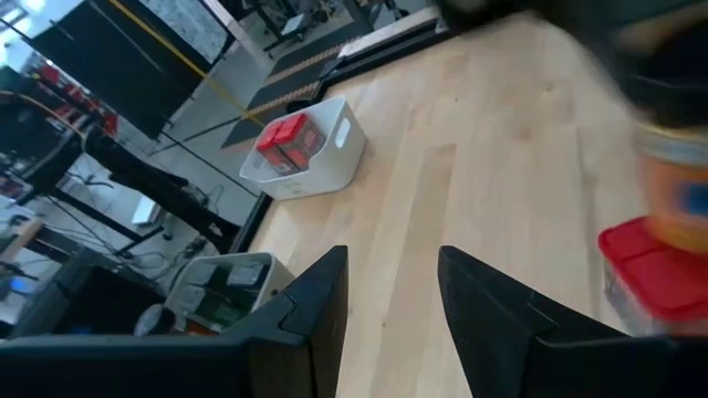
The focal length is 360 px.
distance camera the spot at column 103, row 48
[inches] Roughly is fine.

170 inches

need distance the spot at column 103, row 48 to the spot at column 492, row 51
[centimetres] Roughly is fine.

525 centimetres

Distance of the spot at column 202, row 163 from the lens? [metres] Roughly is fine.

3.56 metres

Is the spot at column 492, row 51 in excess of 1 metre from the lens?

nope

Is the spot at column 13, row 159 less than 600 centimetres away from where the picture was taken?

yep

